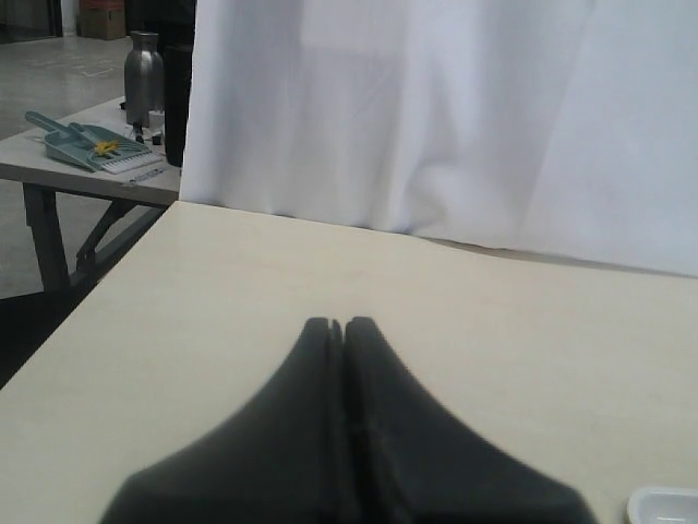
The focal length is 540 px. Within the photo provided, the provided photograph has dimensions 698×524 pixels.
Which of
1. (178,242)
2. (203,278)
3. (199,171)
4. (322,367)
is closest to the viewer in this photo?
(322,367)

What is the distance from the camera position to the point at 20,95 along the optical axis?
266.4 centimetres

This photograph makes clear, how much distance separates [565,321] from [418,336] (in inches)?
6.37

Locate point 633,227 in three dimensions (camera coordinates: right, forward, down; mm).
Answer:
(339, 642, -12)

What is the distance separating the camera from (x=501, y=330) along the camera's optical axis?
1.658 ft

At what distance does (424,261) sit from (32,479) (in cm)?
41.9

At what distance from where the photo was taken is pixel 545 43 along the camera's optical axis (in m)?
0.569

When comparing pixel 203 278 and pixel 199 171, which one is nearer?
pixel 203 278

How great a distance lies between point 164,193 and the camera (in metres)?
0.708

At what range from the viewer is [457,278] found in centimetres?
58.4

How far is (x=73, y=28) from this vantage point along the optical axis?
4193 millimetres

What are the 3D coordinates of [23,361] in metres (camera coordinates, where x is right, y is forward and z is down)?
(-0.255, 0.428, 0.098)

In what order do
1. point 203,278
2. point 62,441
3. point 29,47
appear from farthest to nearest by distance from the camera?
point 29,47 → point 203,278 → point 62,441

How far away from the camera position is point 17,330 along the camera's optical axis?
494mm

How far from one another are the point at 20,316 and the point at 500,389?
44.3 centimetres

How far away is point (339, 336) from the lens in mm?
107

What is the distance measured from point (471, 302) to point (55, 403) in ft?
1.217

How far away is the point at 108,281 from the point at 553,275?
0.472 m

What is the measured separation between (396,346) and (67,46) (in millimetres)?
4341

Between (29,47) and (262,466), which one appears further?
(29,47)

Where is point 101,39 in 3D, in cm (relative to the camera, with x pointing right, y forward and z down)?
(-195.2, 431.9, -157.2)

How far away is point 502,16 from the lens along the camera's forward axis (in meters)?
0.563

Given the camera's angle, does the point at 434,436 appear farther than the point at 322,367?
No
